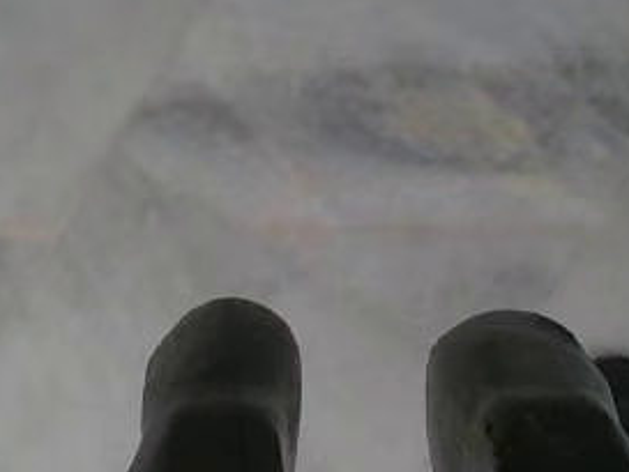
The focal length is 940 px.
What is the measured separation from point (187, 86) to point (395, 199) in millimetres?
156

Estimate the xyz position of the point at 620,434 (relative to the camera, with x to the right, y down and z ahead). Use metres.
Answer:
(0.024, 0.016, 0.074)

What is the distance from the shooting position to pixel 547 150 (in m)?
0.60

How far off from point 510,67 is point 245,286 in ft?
0.72

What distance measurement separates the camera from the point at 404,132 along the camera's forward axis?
607mm

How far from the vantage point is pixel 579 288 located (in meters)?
0.59

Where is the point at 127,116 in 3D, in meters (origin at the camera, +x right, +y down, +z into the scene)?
(-0.124, -0.079, 0.631)

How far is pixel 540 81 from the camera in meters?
0.60

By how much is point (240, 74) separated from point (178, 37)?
0.05 m

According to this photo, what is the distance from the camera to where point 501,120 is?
1.971 feet

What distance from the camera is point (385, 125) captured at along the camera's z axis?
1.998 ft

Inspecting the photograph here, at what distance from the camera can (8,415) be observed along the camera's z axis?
63.0cm

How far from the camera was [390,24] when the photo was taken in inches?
24.14

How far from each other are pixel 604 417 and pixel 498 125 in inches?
21.27

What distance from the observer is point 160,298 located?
24.42 inches

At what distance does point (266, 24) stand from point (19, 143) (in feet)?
0.61

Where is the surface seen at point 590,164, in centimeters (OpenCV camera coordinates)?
(17.3, -4.4, 59.2)

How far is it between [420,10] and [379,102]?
0.210 feet
